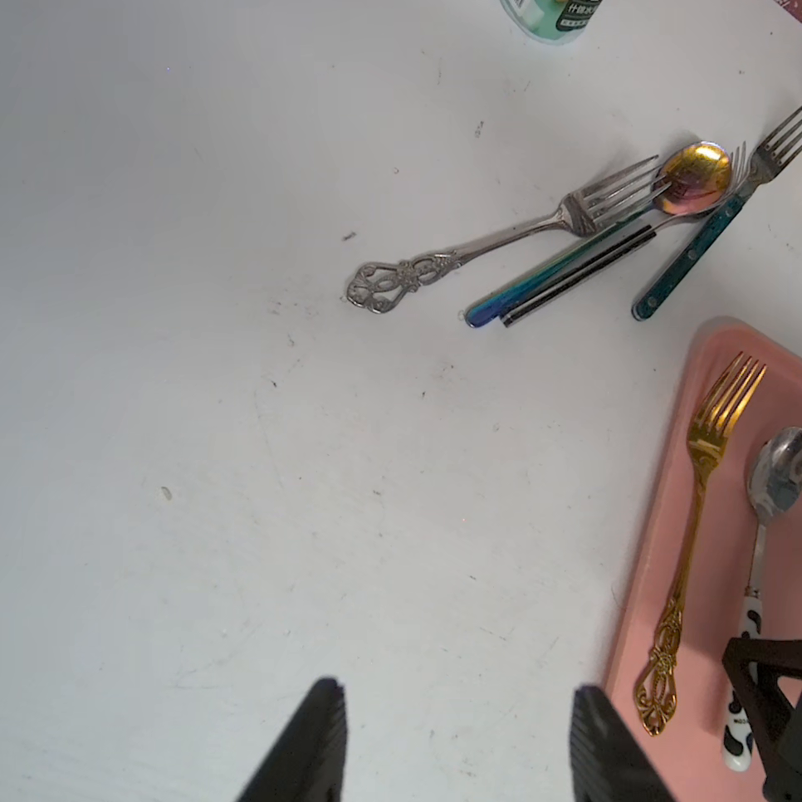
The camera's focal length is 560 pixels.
Scanning upward from the bottom edge of the image, which of the silver fork seen at (x=614, y=198) or the gold fork seen at (x=731, y=394) do you hit first?
Answer:
the gold fork
Which side of the gripper, right or left, faces toward the silver fork seen at (x=614, y=198) in the camera image?
Answer:
right
